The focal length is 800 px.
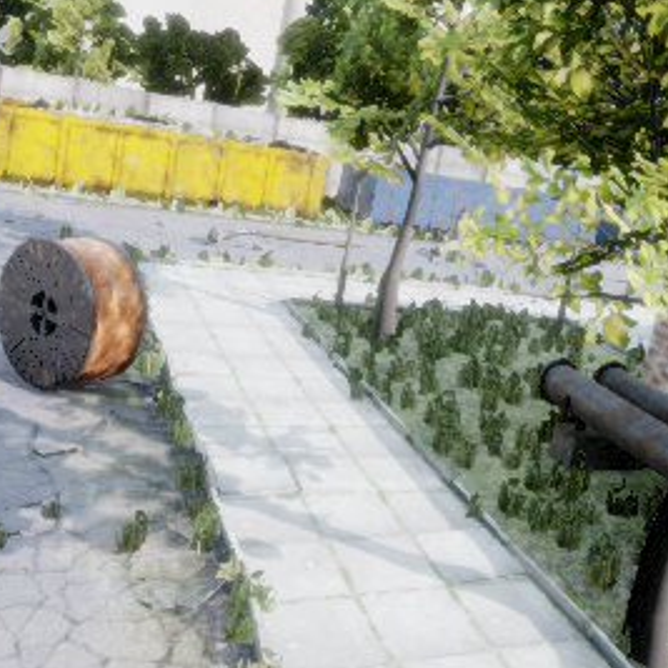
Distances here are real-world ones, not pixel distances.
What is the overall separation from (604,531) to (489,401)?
13.1 feet

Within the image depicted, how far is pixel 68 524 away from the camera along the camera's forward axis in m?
8.71

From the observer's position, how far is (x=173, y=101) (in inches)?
1435

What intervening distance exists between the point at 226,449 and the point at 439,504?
112 inches

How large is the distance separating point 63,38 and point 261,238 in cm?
1712

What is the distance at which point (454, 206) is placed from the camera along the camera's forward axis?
3167 cm

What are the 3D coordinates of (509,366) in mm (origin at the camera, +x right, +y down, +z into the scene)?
(3673, 611, 16240)

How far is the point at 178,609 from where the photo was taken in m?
7.60

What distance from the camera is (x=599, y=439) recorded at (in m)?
11.6

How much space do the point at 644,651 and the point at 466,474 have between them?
389cm

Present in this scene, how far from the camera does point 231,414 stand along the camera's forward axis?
12000mm

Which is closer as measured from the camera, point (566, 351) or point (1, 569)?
point (1, 569)

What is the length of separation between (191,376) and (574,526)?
255 inches

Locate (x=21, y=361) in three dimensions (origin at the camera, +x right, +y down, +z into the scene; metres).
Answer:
(-4.29, 0.30, 12.14)

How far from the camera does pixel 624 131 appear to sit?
586cm

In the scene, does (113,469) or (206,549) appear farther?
(113,469)

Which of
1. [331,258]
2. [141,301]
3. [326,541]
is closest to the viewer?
[326,541]

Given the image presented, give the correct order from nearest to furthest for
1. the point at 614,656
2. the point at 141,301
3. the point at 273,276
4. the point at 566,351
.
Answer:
the point at 614,656, the point at 141,301, the point at 566,351, the point at 273,276

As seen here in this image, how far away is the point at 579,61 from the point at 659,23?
1.90 ft

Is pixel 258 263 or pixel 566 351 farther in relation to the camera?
pixel 258 263

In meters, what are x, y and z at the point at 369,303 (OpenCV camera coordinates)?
(0.95, -0.80, 19.28)

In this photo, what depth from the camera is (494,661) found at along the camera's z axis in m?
7.35

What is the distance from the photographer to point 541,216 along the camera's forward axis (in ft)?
118
